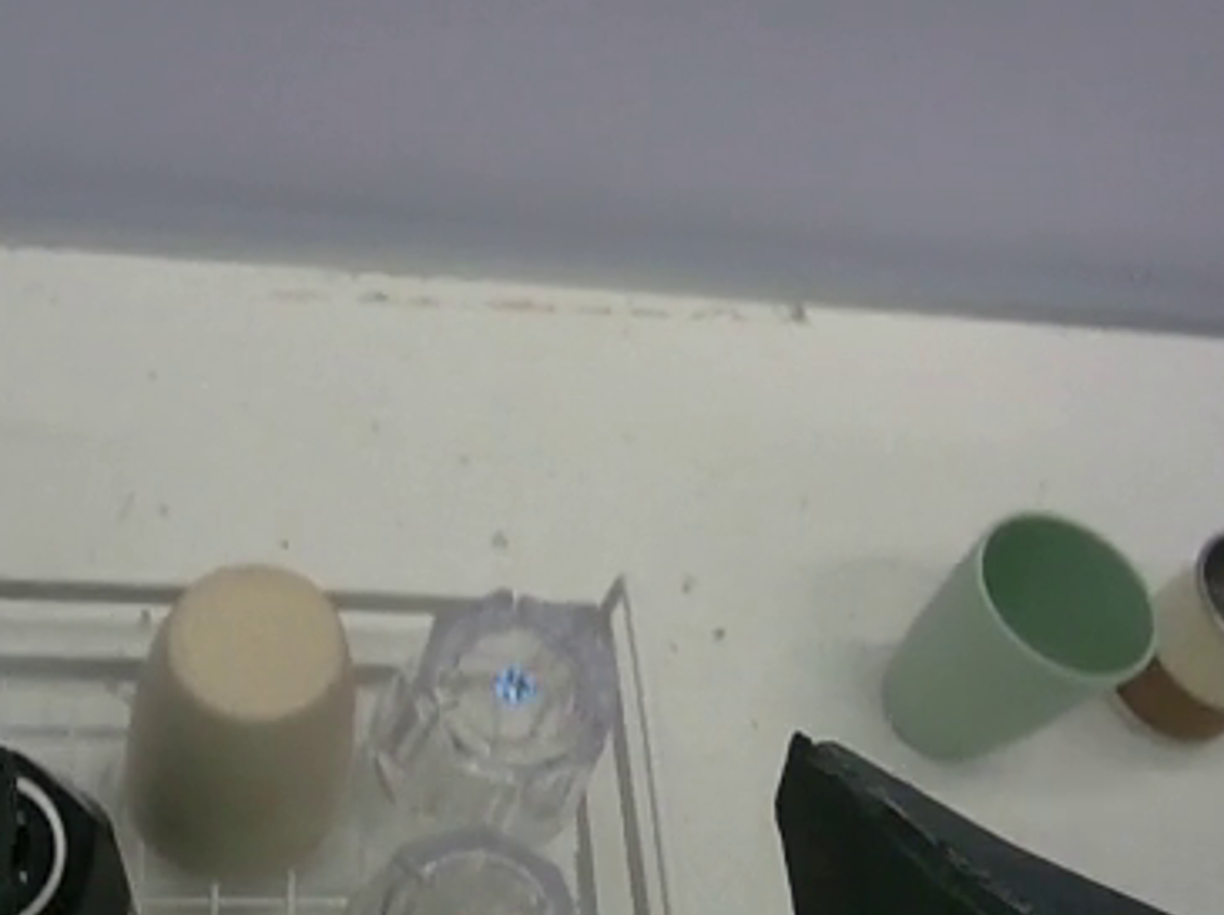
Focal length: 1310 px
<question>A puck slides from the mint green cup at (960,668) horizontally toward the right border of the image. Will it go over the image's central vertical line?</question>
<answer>No.</answer>
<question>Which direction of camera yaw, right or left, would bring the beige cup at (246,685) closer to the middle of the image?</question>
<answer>Left.</answer>
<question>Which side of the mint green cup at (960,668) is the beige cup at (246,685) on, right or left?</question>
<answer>Left.</answer>
